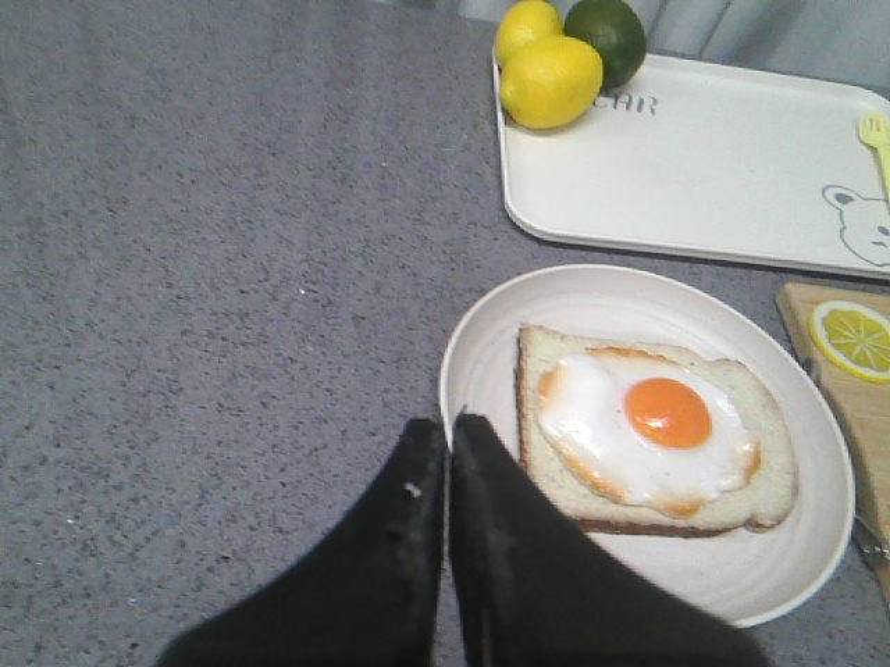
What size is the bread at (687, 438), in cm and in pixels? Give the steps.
Actual size ≈ 13.7 cm
Edges: (518, 424), (791, 447)
Size in the image = √((791 − 518)² + (447 − 424)²) = 274 px
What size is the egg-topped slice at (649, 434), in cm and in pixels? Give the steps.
Actual size ≈ 10.3 cm
Edges: (541, 380), (745, 482)
Size in the image = √((745 − 541)² + (482 − 380)²) = 228 px
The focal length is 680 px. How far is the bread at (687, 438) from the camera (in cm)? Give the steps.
Distance = focal length × actual size / size in the image = 680 × 13.7 / 274 = 34.0 cm
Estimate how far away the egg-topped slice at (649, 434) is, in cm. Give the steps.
Distance = focal length × actual size / size in the image = 680 × 10.3 / 228 = 30.7 cm
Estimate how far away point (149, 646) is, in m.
0.249
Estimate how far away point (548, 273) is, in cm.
38.0
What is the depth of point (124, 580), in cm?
26.2
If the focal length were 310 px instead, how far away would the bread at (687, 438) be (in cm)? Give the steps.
Distance = focal length × actual size / size in the image = 310 × 13.7 / 274 = 15.5 cm
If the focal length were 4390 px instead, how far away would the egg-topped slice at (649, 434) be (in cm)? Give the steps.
Distance = focal length × actual size / size in the image = 4390 × 10.3 / 228 = 198.3 cm
